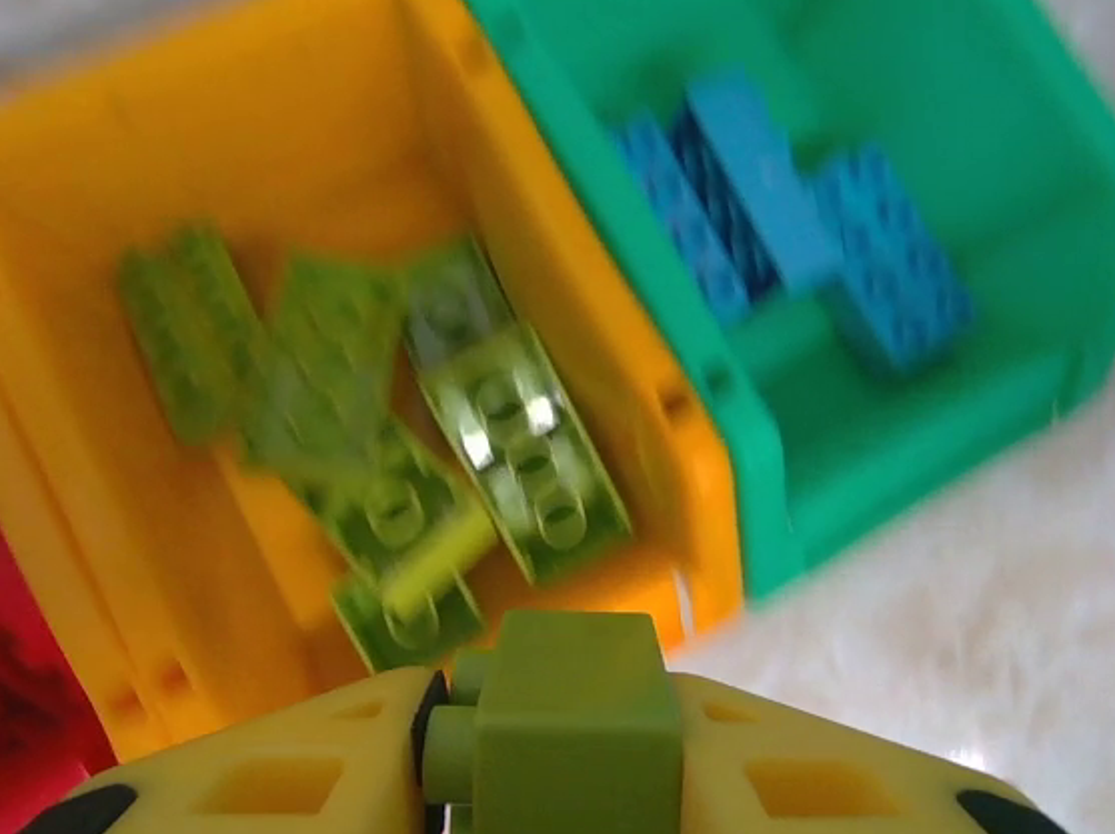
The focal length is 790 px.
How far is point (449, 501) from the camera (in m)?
0.190
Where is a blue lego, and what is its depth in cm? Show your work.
Location: (647, 153)
Edge pixels: (631, 121), (738, 320)
Apparent span = √((738 - 631)² + (320 - 121)²) = 226 px
True span ≈ 6.6 cm
Depth = focal length · true span / apparent span = 790 · 6.6 / 226 = 23.1 cm
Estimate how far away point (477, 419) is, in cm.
20.6
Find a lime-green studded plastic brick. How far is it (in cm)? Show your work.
Location: (563, 759)
Edge pixels: (424, 748), (682, 757)
Apparent span = √((682 - 424)² + (757 - 748)²) = 258 px
True span ≈ 2.5 cm
Depth = focal length · true span / apparent span = 790 · 2.5 / 258 = 7.7 cm
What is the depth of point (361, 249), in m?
0.238
